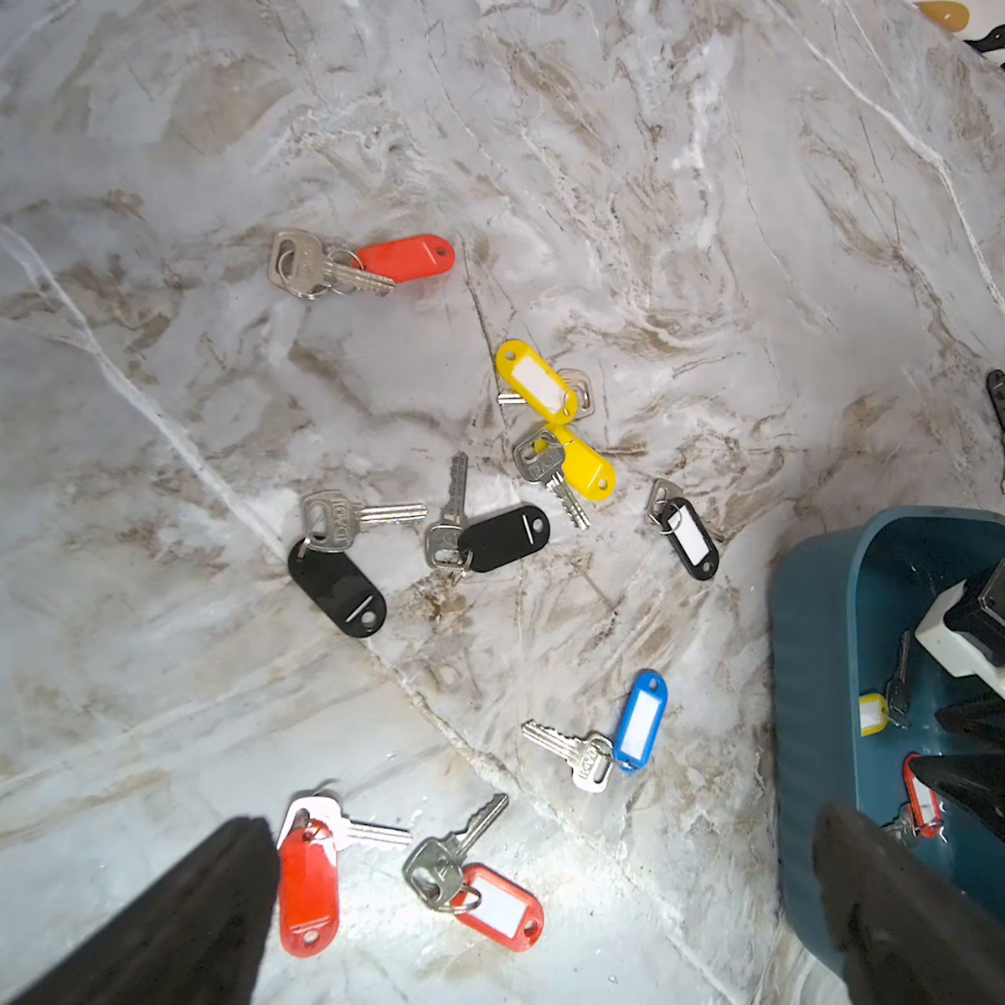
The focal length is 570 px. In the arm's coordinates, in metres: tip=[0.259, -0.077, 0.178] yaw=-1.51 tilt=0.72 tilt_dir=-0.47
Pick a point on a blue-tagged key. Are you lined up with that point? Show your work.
Blue-tagged key: at (647, 703)
Where the gripper would land if it went straight down: (392, 698)
Offset right in the picture ≈ 0.128 m
Offset up in the picture ≈ -0.009 m
Picture right, in the arm's axes = (cos(yaw), sin(yaw)) = (cos(-1.51), sin(-1.51)) = (0.061, -0.998)
Picture up, in the arm's axes = (-sin(yaw), cos(yaw)) = (0.998, 0.061)
Move = offset right × picture right + offset up × picture up = 0.128 × (0.061, -0.998) + (-0.009) × (0.998, 0.061) = (-0.001, -0.128) m
New position = tip + move = (0.259, -0.077) + (-0.001, -0.128) = (0.258, -0.205) m
Distance to move = √((-0.001)² + (-0.128)²) = 0.128 m
Lined up (within 0.02 m)? 0.128 ≥ 0.02, so no
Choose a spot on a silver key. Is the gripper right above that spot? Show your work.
Silver key: at (334, 517)
Where the gripper would land if it went straight down: (392, 698)
Offset right in the picture ≈ -0.028 m
Offset up in the picture ≈ 0.073 m
Picture right, in the arm's axes = (cos(yaw), sin(yaw)) = (cos(-1.51), sin(-1.51)) = (0.061, -0.998)
Picture up, in the arm's axes = (-sin(yaw), cos(yaw)) = (0.998, 0.061)
Move = offset right × picture right + offset up × picture up = -0.028 × (0.061, -0.998) + 0.073 × (0.998, 0.061) = (0.071, 0.032) m
New position = tip + move = (0.259, -0.077) + (0.071, 0.032) = (0.330, -0.045) m
Distance to move = √(0.071² + 0.032²) = 0.078 m
Lined up (within 0.02 m)? 0.078 ≥ 0.02, so no
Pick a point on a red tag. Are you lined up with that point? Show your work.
Red tag: at (407, 260)
Where the gripper would land if it went straight down: (392, 698)
Offset right in the picture ≈ -0.002 m
Offset up in the picture ≈ 0.186 m
Picture right, in the arm's axes = (cos(yaw), sin(yaw)) = (cos(-1.51), sin(-1.51)) = (0.061, -0.998)
Picture up, in the arm's axes = (-sin(yaw), cos(yaw)) = (0.998, 0.061)
Move = offset right × picture right + offset up × picture up = -0.002 × (0.061, -0.998) + 0.186 × (0.998, 0.061) = (0.186, 0.013) m
New position = tip + move = (0.259, -0.077) + (0.186, 0.013) = (0.445, -0.064) m
Distance to move = √(0.186² + 0.013²) = 0.186 m
Lined up (within 0.02 m)? 0.186 ≥ 0.02, so no
